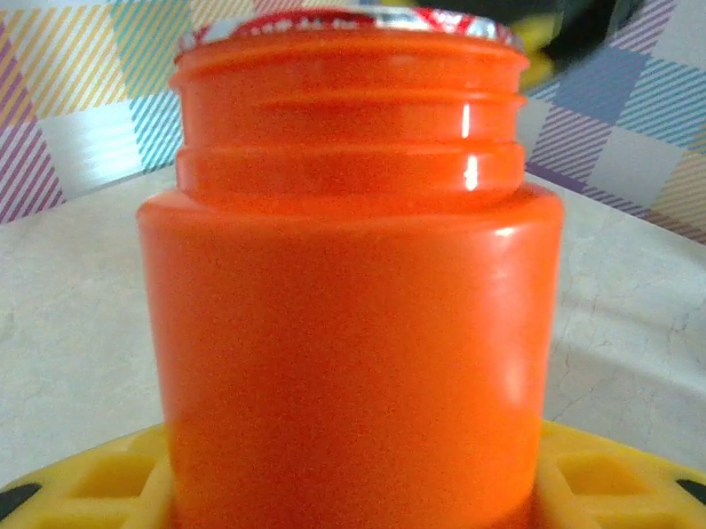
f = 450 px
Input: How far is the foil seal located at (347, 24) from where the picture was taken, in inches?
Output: 1.8 in from the camera.
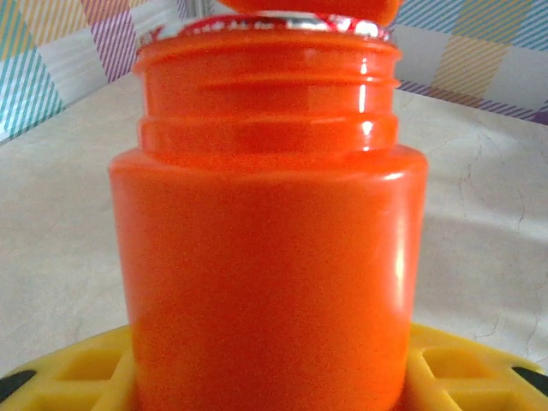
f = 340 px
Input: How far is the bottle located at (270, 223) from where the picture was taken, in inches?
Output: 1.8 in from the camera.
